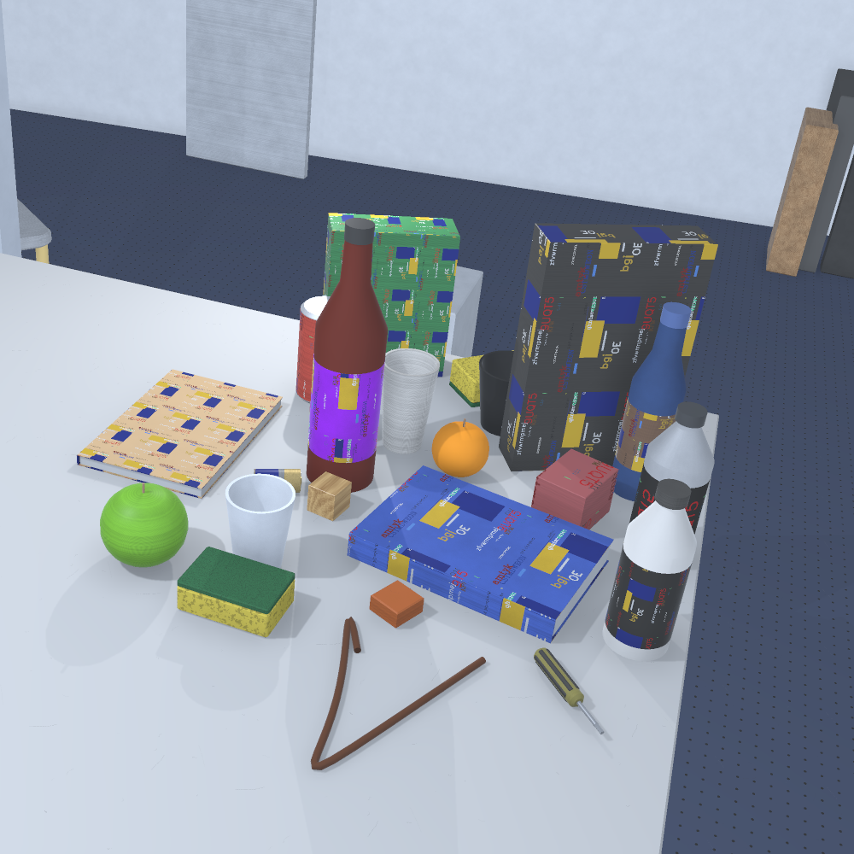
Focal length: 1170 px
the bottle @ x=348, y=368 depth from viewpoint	1.21 meters
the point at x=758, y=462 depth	3.06 meters
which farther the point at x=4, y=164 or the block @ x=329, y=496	the point at x=4, y=164
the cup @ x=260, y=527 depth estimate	1.11 meters
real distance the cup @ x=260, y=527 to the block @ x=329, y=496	0.13 meters
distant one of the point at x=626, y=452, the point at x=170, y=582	the point at x=626, y=452
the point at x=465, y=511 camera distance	1.23 meters
